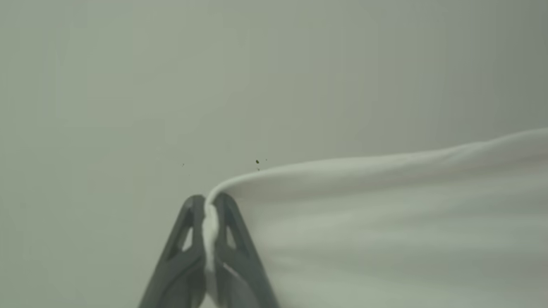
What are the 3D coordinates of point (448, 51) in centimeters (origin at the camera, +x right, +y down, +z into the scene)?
(18.2, -10.7, 39.9)

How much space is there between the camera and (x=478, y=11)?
39.8cm

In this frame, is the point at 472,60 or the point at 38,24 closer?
the point at 38,24

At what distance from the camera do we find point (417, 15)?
0.393 m

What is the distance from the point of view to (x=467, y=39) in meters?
0.398

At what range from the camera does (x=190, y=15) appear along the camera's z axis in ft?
1.138

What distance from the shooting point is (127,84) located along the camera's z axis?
326 millimetres

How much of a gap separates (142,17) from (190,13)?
0.047 metres

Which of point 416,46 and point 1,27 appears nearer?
point 1,27

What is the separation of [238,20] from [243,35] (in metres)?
0.016

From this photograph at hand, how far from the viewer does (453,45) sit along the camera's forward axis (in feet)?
1.307

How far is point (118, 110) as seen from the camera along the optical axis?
324 millimetres

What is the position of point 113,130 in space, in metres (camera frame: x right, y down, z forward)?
(-0.157, -0.024, 0.324)

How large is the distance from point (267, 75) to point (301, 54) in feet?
0.138

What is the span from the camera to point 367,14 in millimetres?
393

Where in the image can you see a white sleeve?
(405, 241)

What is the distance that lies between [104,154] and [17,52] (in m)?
0.129
